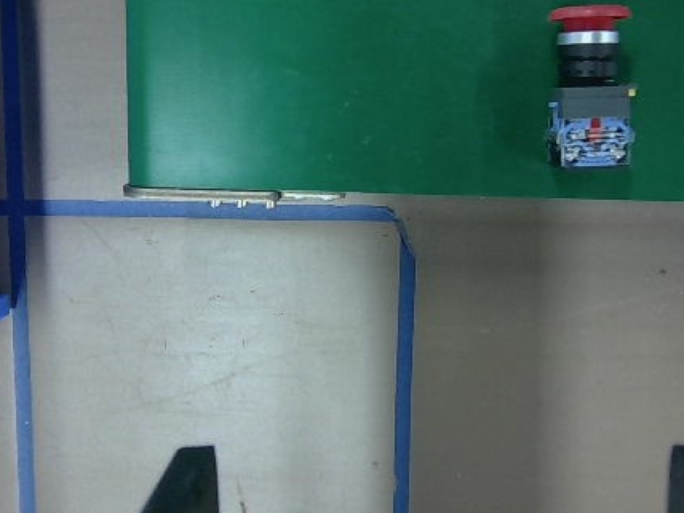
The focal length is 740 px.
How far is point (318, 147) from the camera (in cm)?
38.3
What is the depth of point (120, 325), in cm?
46.3
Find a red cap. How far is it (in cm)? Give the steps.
Location: (577, 16)
Opposite edges: (550, 18), (627, 18)
Size in pixels = 627 - 550 = 77 px
Physical size ≈ 3.9 cm
Distance = focal length * physical size / size in pixels = 740 * 3.9 / 77 = 37.5 cm
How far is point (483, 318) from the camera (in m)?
0.468
